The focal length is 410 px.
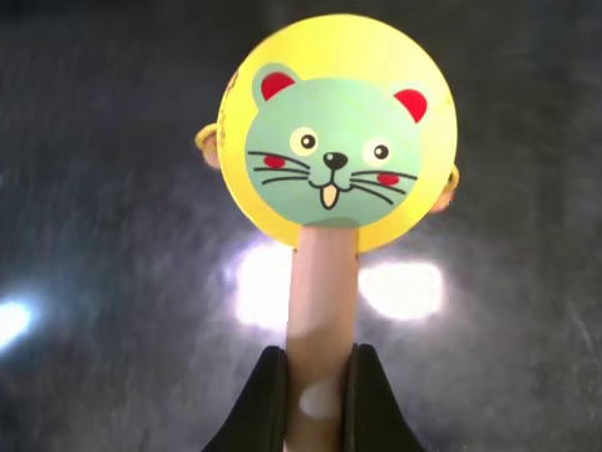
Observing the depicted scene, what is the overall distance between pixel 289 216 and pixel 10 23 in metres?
0.300

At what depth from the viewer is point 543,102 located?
27.3cm

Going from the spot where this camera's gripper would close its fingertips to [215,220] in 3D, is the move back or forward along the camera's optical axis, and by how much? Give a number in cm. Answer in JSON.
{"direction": "forward", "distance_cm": 18.7}

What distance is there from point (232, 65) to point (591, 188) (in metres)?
0.253

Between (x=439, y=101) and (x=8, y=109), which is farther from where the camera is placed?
(x=8, y=109)

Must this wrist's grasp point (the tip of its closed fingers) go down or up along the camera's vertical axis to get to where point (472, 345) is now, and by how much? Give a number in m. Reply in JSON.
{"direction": "down", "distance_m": 0.054}

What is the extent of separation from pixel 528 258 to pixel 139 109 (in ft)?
0.933

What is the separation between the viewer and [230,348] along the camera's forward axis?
299 millimetres

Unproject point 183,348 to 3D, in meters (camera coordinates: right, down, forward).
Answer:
(-0.087, 0.091, 0.300)

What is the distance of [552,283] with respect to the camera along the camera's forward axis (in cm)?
28.9

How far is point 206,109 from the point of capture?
275 mm

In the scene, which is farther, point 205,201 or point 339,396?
point 205,201

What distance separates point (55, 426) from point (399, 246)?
11.72 inches

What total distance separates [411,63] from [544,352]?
0.292 meters

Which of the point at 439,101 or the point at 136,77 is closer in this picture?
the point at 439,101

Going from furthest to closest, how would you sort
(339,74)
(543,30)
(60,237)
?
1. (60,237)
2. (543,30)
3. (339,74)

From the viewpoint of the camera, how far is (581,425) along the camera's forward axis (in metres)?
0.302

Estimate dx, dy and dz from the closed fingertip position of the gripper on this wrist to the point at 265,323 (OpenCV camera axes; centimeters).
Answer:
(-2.3, 3.9, 19.6)

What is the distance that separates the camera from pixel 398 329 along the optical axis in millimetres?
295

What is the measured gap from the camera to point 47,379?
0.306 meters

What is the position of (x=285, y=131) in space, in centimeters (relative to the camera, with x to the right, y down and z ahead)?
(-0.3, -1.8, 7.6)

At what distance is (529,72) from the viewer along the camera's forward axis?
271mm

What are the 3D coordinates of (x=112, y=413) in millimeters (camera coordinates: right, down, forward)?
(-146, 145, 309)

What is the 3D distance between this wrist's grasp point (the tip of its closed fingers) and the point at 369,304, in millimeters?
202

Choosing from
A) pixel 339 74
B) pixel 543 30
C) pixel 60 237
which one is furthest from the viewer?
pixel 60 237

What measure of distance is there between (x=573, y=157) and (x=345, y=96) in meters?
0.266

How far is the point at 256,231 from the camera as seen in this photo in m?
0.285
